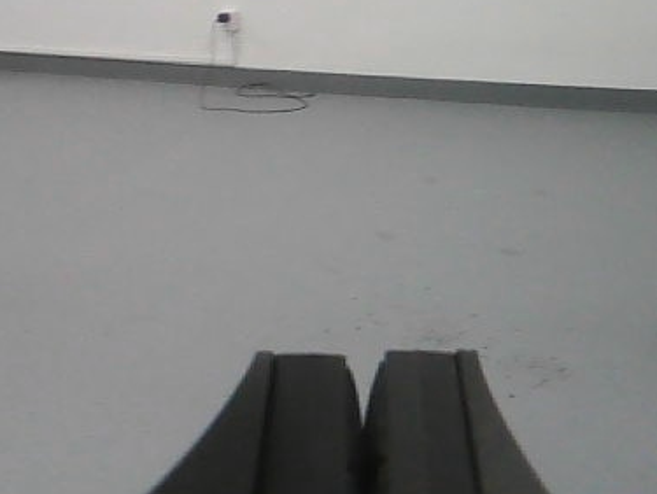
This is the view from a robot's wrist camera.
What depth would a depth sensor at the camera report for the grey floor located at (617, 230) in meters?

around 2.34 metres

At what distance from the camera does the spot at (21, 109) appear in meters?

around 3.49 metres

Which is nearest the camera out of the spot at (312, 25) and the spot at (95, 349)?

the spot at (95, 349)

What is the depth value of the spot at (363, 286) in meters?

around 2.10 metres

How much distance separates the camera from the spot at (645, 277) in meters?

around 2.09 metres

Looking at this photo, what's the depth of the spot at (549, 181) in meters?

around 2.68 metres

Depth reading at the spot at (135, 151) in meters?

around 3.02 metres

